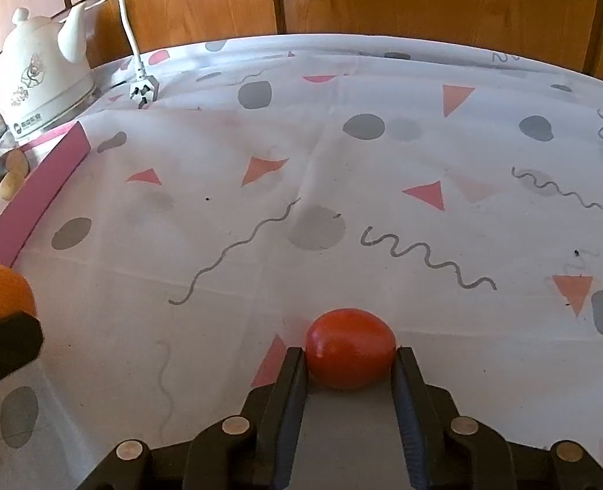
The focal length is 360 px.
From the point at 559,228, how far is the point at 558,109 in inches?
5.02

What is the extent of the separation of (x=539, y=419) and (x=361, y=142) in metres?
0.192

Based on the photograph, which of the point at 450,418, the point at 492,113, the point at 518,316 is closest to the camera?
the point at 450,418

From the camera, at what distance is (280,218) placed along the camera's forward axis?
18.2 cm

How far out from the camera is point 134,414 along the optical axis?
11.1 cm

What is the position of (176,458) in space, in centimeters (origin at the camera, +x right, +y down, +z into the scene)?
(-3.1, 4.9, 7.0)

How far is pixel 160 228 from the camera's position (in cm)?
18.4

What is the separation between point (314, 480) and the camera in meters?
0.092

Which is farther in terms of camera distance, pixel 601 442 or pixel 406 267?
pixel 406 267

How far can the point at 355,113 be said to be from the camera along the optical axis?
25.5 cm

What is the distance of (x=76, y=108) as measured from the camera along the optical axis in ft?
1.273

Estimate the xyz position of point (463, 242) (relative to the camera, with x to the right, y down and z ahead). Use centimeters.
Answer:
(7.7, -0.2, 15.8)

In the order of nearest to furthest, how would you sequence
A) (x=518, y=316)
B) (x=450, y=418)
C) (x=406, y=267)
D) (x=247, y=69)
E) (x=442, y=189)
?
(x=450, y=418), (x=518, y=316), (x=406, y=267), (x=442, y=189), (x=247, y=69)

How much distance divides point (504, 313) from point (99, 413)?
167 mm

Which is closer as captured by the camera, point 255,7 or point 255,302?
point 255,302

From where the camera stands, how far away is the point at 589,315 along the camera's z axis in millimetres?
117

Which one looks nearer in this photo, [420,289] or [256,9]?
[420,289]

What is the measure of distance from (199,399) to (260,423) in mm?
47

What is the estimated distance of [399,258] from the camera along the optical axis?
0.509ft

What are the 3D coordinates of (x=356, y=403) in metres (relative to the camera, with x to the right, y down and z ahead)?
(0.017, 0.053, 0.109)

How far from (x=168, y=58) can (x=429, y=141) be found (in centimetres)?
35.6

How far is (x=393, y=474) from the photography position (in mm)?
90

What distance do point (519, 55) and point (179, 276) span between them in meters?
0.409
